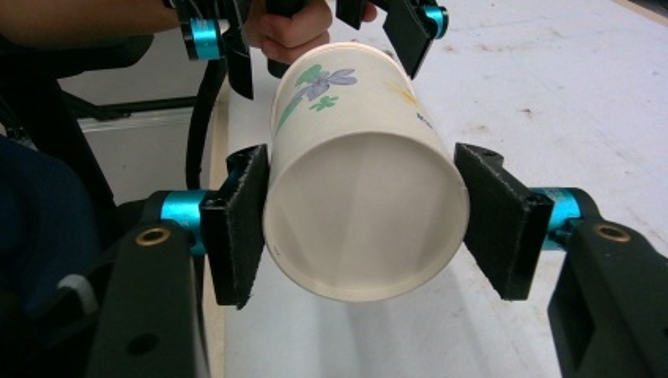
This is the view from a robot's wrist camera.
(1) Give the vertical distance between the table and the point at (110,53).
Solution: Approx. 33 millimetres
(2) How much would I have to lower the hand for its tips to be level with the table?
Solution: Approx. 93 millimetres
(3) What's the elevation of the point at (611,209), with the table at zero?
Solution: Approx. 0 millimetres
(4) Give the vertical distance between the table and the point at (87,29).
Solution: Approx. 59 millimetres
